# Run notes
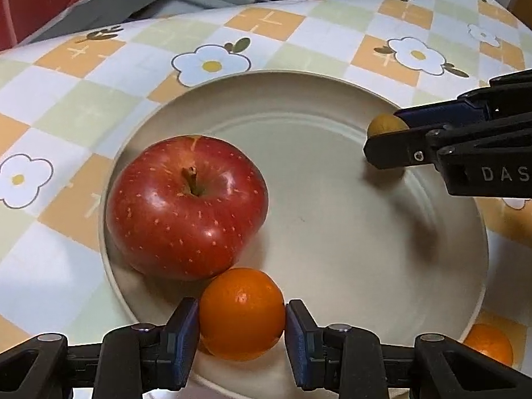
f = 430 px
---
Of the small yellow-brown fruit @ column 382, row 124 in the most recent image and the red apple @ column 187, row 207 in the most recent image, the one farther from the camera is the small yellow-brown fruit.
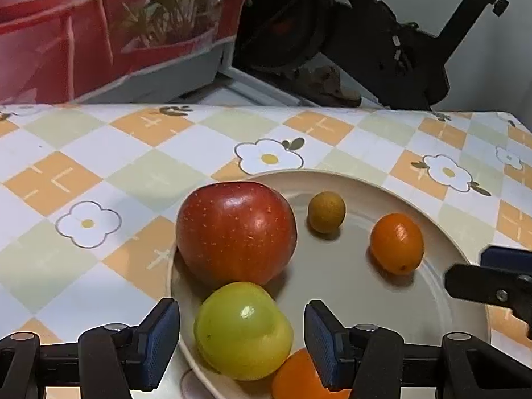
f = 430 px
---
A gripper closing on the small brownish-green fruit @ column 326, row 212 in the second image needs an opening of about three centimetres.
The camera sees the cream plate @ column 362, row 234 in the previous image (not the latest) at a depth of twenty-two centimetres.
